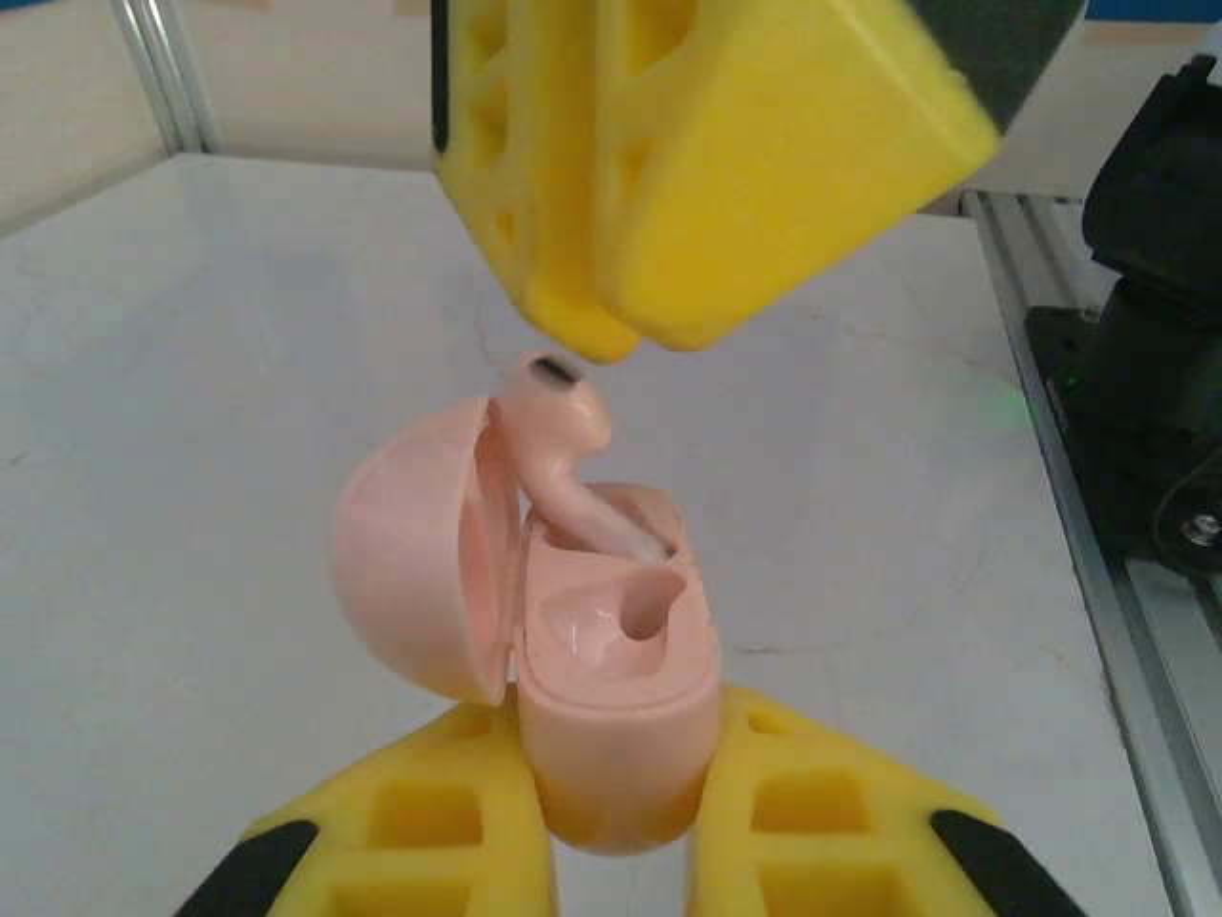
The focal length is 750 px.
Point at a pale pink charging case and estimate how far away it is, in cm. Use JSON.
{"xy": [447, 591], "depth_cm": 6.5}
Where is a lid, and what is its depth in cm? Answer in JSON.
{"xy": [426, 535], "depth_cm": 6.6}
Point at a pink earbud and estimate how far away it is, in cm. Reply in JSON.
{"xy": [554, 419], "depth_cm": 8.5}
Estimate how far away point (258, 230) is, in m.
0.566
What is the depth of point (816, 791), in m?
0.069
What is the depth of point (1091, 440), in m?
0.350
